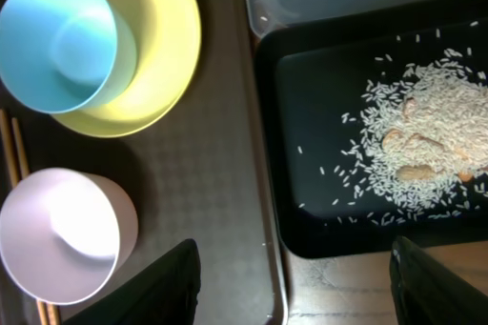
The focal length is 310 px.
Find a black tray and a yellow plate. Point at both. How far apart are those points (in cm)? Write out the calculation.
Black tray: pixel (315, 64), depth ≈ 28.2 cm
Yellow plate: pixel (156, 6), depth ≈ 29.5 cm
Offset in the image plane ≈ 16.3 cm
Depth offset = 29.5 - 28.2 = 1.3 cm
Total distance = √(offset in the image plane² + depth offset²) = √(16.3² + 1.3²) = 16.4 cm
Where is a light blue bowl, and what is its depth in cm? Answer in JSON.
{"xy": [64, 42], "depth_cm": 30.6}
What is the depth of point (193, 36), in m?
0.286
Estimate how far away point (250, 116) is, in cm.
29.1
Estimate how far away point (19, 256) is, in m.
0.280
